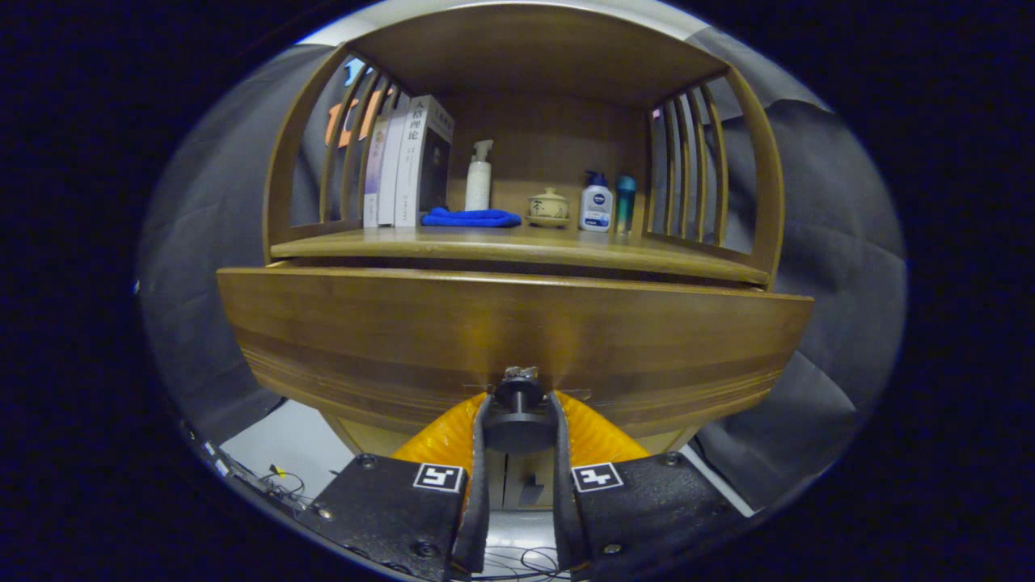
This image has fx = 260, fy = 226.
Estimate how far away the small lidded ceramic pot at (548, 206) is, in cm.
45.5
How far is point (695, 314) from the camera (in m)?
0.14
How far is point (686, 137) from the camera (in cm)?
30.3
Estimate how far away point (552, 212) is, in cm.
43.3
